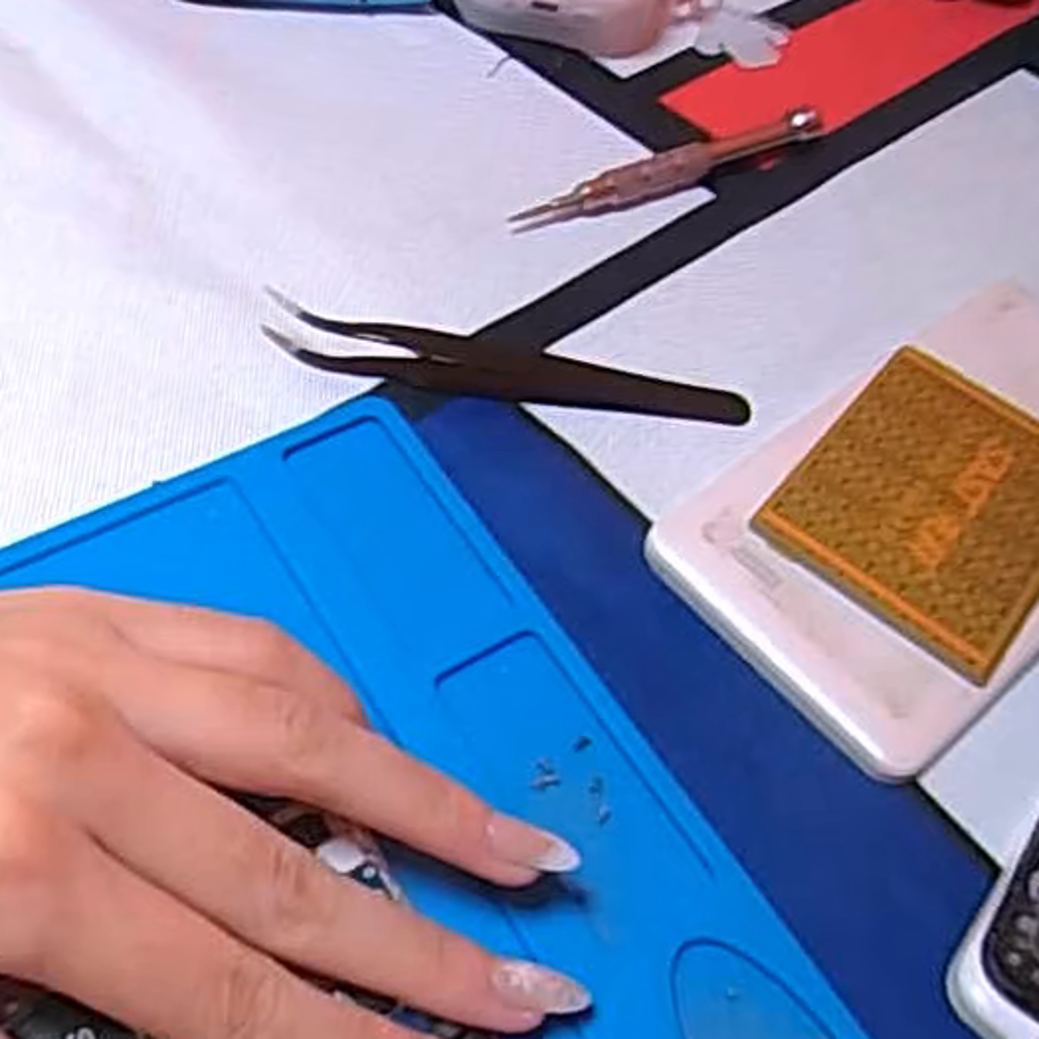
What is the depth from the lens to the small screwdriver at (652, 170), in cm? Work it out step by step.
Opposite edges: (509, 225), (823, 122)
Actual span across the view: about 9.3 cm
Span in pixels = sqrt((823 - 509)^2 + (225 - 122)^2) = 330 px
Focal length: about 1250 px
Depth = focal length * actual span / span in pixels = 1250 * 9.3 / 330 = 35.2 cm
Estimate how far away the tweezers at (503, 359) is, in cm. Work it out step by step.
Opposite edges: (266, 328), (749, 420)
Actual span across the view: about 11.7 cm
Span in pixels = sqrt((749 - 266)^2 + (420 - 328)^2) = 492 px
Depth = focal length * actual span / span in pixels = 1250 * 11.7 / 492 = 29.7 cm
